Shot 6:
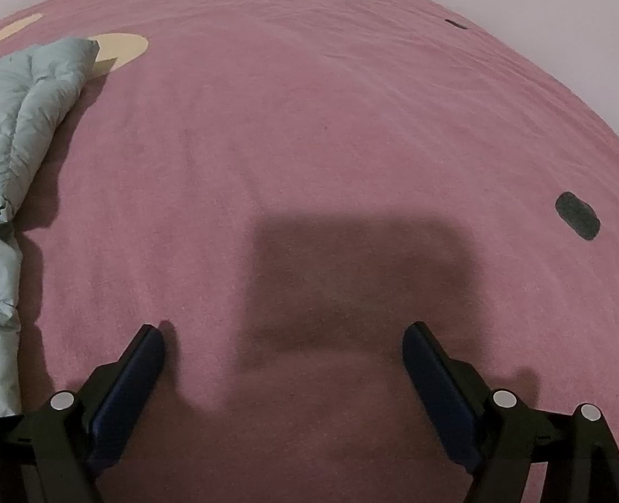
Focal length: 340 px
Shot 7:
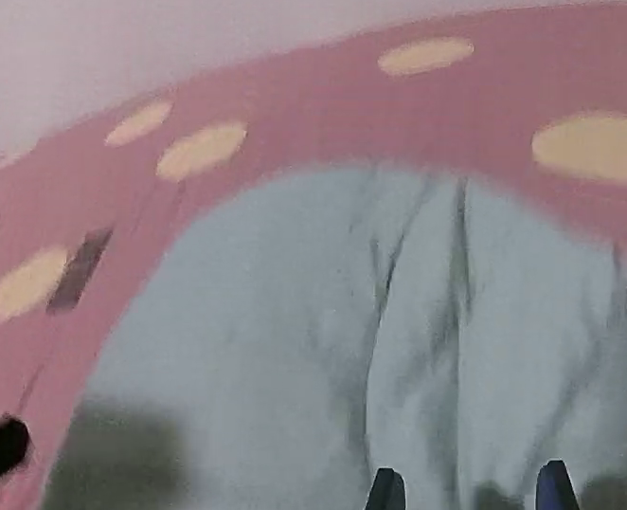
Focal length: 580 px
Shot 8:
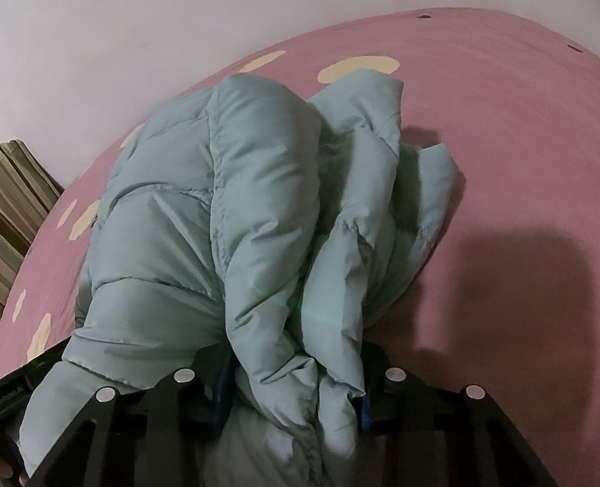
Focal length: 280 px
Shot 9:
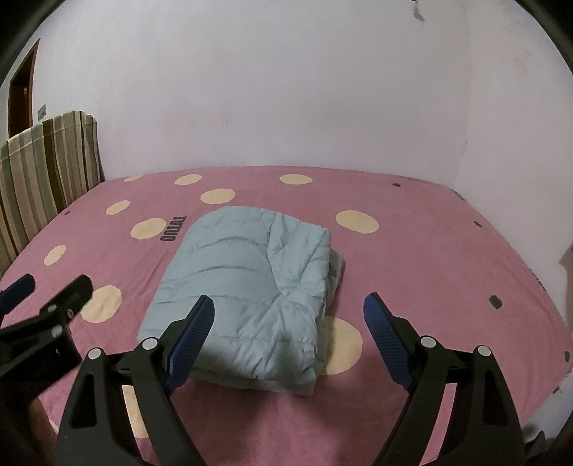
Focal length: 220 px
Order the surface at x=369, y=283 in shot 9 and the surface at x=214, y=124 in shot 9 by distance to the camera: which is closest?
The surface at x=369, y=283 in shot 9 is closer.
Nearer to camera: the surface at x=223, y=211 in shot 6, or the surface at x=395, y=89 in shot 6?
Should be the surface at x=223, y=211 in shot 6.
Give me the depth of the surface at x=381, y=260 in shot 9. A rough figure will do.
It's 0.40 m away.
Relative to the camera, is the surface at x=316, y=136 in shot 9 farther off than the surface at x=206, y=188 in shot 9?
Yes
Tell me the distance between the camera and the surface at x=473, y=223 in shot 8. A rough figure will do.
Somewhere near 0.12 m.
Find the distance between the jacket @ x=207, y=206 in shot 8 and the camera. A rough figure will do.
About 0.11 m from the camera.
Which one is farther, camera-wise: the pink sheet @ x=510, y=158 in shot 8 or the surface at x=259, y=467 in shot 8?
The pink sheet @ x=510, y=158 in shot 8 is deeper.
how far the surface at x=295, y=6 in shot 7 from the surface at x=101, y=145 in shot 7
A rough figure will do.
Approximately 0.33 m.
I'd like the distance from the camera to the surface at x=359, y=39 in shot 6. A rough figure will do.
0.28 m from the camera.
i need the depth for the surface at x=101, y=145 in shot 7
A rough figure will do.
I'd estimate 0.78 m.
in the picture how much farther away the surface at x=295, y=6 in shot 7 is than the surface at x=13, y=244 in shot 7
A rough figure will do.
Something like 0.19 m.
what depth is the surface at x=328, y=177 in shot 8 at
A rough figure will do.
It's roughly 0.11 m from the lens.
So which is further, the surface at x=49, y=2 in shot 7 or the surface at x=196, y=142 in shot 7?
The surface at x=49, y=2 in shot 7 is the more distant one.
